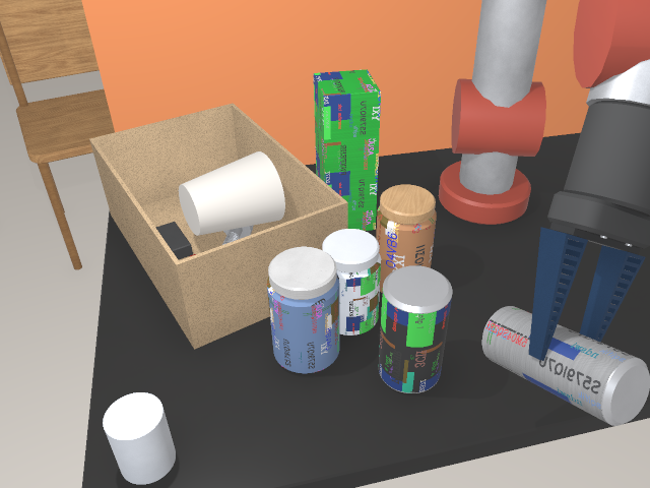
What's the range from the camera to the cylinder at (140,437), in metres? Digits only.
0.521
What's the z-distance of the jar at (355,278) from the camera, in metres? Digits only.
0.636
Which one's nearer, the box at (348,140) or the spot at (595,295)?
spot at (595,295)
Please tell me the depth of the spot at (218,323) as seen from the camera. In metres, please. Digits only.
0.684
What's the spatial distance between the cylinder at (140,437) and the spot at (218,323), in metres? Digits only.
0.182
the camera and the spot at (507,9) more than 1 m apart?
nope
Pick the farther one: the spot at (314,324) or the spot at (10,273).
spot at (10,273)
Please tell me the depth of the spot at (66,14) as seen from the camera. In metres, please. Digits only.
2.132
